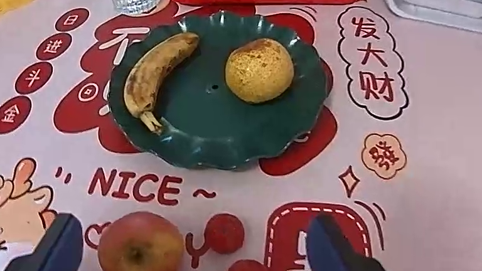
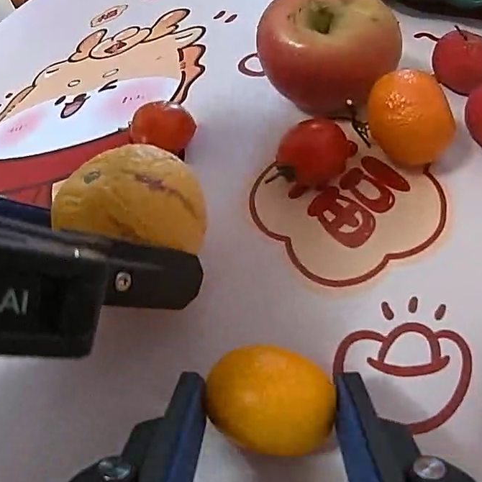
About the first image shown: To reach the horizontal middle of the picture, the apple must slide right.
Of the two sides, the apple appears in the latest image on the right.
